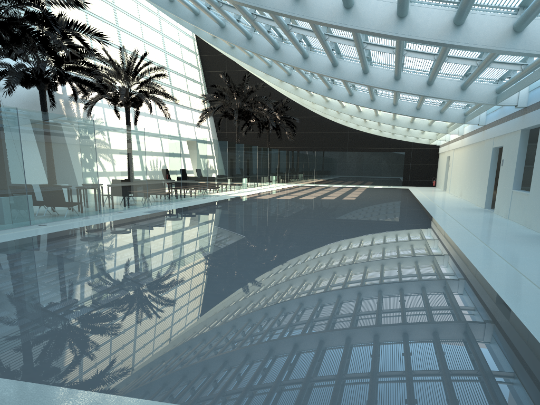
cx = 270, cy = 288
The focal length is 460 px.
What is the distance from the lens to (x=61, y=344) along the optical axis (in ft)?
13.1

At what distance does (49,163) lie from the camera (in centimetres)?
1141

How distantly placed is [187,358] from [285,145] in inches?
1490

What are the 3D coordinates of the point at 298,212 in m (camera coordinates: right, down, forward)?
(0.97, -2.54, 15.52)

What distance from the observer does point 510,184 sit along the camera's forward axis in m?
14.2

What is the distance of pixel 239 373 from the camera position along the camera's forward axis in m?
3.49

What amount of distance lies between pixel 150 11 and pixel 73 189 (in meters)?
25.2

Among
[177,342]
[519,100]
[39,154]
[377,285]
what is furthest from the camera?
[519,100]

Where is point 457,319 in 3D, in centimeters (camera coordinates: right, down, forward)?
(197, 33, 481)

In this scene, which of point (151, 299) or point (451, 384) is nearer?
point (451, 384)

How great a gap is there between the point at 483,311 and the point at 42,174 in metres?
10.5

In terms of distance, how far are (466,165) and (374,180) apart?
47.1 feet

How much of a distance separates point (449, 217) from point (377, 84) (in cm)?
469

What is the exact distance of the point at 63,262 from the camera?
23.8ft

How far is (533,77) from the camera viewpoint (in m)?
9.80

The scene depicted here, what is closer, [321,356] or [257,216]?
[321,356]

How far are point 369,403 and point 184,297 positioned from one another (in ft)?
9.81

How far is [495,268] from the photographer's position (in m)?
7.28

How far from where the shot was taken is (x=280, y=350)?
394 cm

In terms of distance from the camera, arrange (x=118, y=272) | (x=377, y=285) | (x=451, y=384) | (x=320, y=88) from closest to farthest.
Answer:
(x=451, y=384)
(x=377, y=285)
(x=118, y=272)
(x=320, y=88)

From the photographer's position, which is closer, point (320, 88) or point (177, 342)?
point (177, 342)

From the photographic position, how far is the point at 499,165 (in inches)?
1363

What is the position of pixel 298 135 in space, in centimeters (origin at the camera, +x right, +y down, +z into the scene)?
(238, -1286, 3883)
